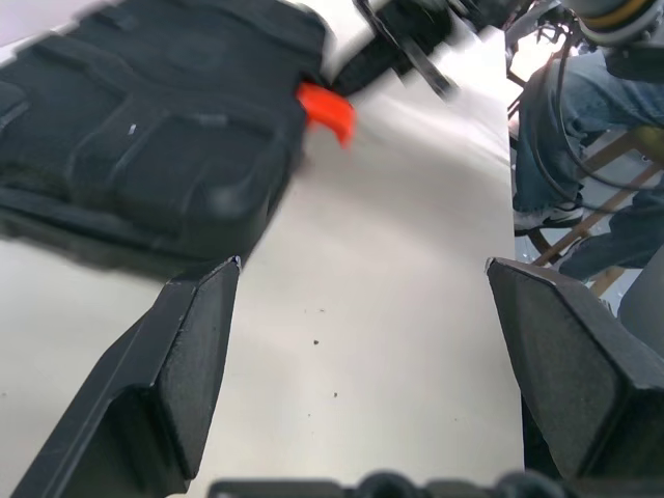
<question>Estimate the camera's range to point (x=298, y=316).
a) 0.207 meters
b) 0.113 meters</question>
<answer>a)</answer>
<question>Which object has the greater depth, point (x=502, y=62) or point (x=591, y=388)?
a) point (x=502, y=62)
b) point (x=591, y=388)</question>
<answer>a)</answer>
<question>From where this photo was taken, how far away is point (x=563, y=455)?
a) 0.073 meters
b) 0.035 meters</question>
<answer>a)</answer>
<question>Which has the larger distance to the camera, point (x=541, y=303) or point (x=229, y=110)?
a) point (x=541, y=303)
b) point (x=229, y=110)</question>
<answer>b)</answer>
